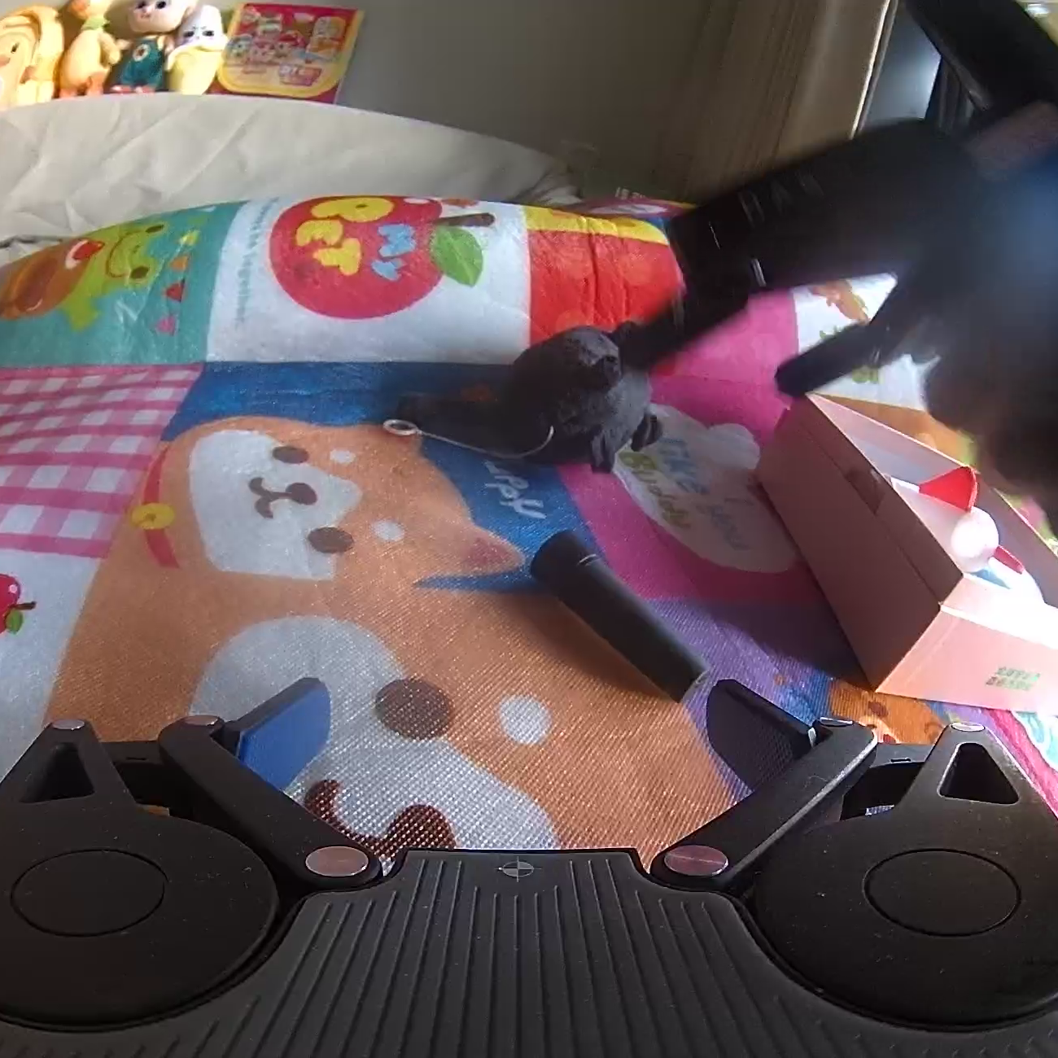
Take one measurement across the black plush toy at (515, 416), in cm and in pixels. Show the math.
Physical size ≈ 11.6 cm
Edge pixels: (434, 436), (650, 385)
Apparent size = √((650 − 434)² + (436 − 385)²) = 222 px
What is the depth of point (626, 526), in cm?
28.9
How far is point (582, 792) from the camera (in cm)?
15.8
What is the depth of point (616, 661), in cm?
20.8
